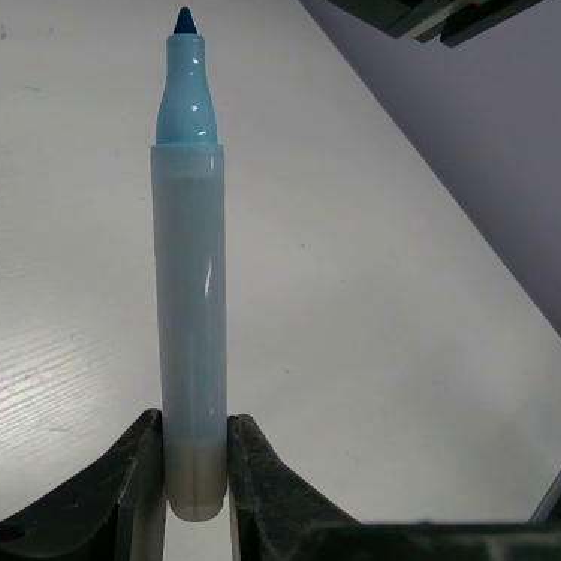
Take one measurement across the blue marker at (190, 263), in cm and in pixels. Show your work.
Real span ≈ 1.4 cm
Opposite edges: (156, 264), (224, 263)
Span in pixels = √((224 − 156)² + (264 − 263)²) = 68 px
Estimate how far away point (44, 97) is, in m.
0.404
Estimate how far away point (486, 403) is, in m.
0.506
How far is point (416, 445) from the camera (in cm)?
43.0
